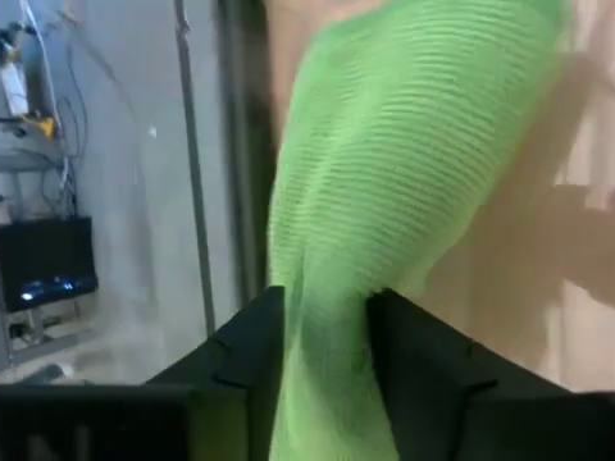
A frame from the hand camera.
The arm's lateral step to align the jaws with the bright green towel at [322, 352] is 0.3 cm to the left.
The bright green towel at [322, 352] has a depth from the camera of 9.8 cm.
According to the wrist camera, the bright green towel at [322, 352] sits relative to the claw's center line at 0.4 cm down.
